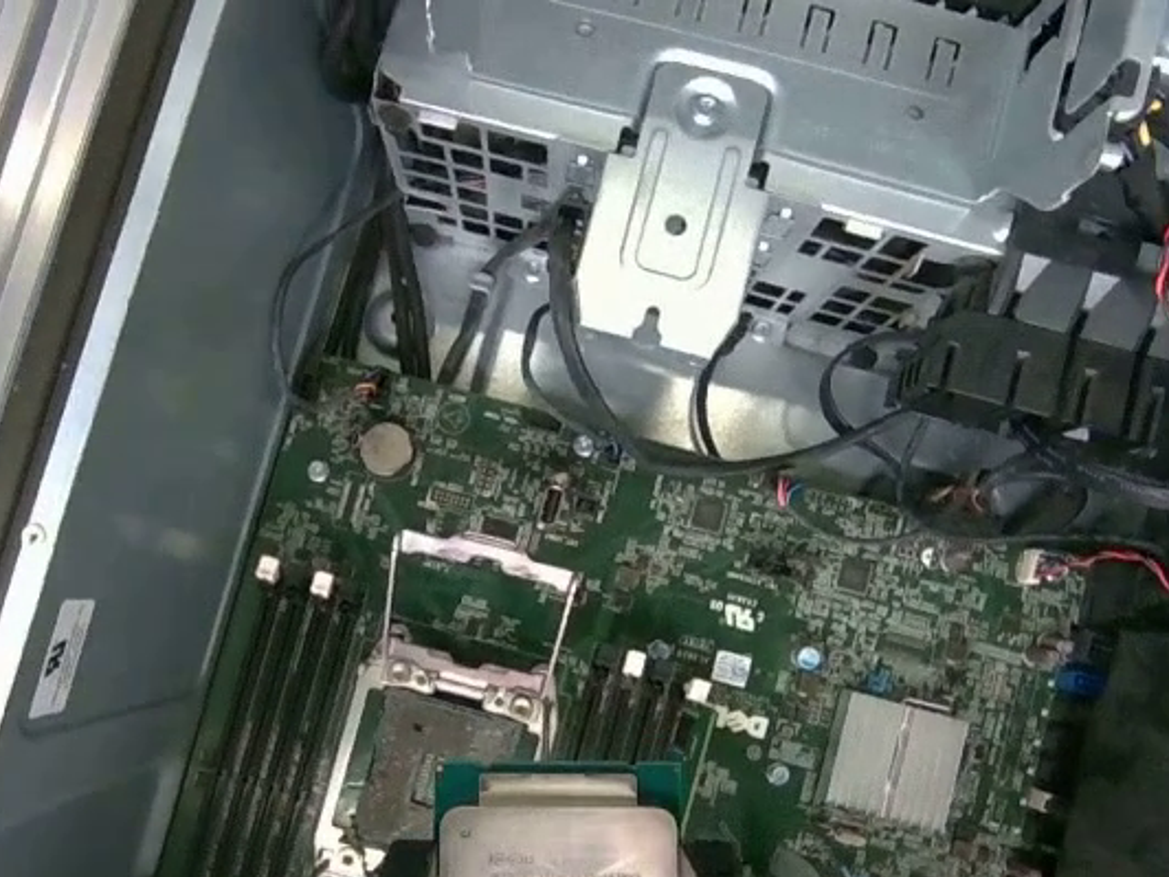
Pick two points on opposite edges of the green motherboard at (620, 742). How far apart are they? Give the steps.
Physical size ≈ 30.5 cm
Edge pixels: (223, 643), (1027, 844)
Apparent size = √((1027 - 223)² + (844 - 643)²) = 829 px
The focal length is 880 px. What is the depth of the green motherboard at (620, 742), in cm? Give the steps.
Distance = focal length · physical size / apparent size = 880 · 30.5 / 829 = 32.4 cm
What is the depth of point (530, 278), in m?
0.348
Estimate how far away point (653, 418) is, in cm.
34.4
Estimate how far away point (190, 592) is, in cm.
29.0
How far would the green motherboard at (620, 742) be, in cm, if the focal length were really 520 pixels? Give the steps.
Distance = focal length · physical size / apparent size = 520 · 30.5 / 829 = 19.1 cm
